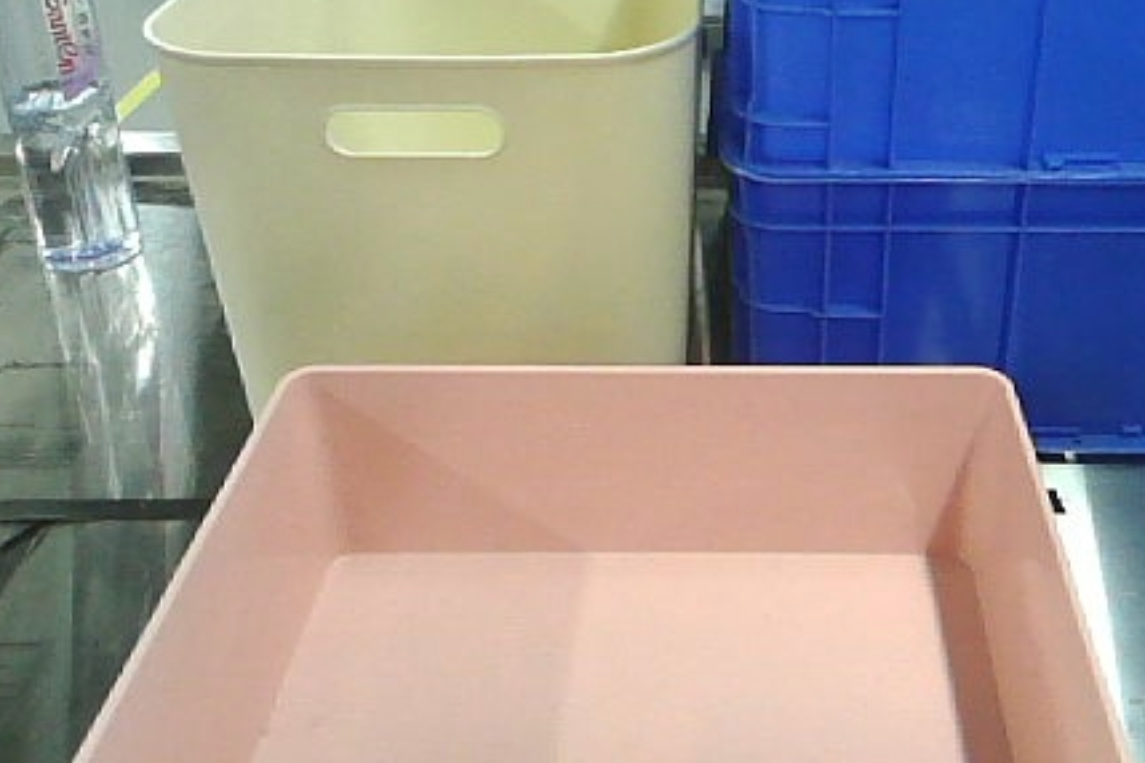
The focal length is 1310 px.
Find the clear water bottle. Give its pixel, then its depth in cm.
(38, 1), 80.1 cm
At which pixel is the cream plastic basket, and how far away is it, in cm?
(420, 124), 94.8 cm
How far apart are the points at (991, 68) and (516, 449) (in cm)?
27.6
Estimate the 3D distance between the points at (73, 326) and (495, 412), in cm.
37.4
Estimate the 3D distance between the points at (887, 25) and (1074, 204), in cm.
12.9
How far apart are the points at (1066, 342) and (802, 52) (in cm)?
20.5
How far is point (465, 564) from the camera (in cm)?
61.5
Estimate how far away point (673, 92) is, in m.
0.60
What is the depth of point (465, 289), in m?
0.62
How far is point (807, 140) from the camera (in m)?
0.62
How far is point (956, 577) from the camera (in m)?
0.61
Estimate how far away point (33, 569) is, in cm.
61.6
